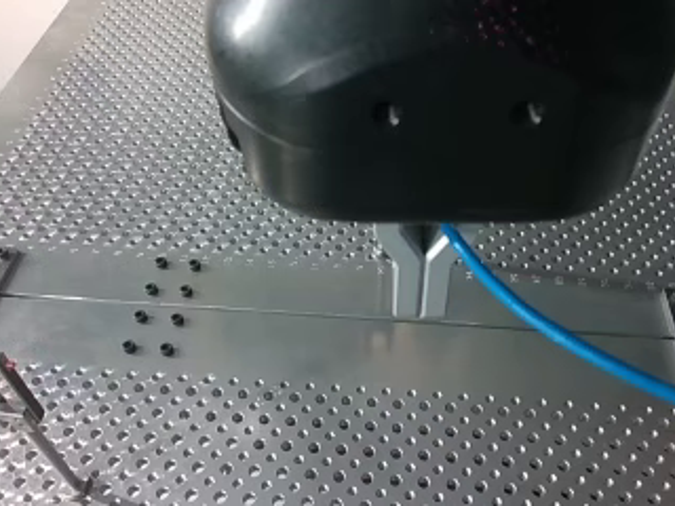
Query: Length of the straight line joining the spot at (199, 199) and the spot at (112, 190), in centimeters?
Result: Roughly 8.7 cm.
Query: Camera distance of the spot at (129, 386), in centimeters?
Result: Roughly 50.2 cm from the viewpoint.
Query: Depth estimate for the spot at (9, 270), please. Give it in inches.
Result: That's 22.9 in.
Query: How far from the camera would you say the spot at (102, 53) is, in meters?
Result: Around 0.822 m.
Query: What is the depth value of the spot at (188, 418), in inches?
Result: Around 19.1 in.
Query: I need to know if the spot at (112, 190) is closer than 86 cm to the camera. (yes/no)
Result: yes
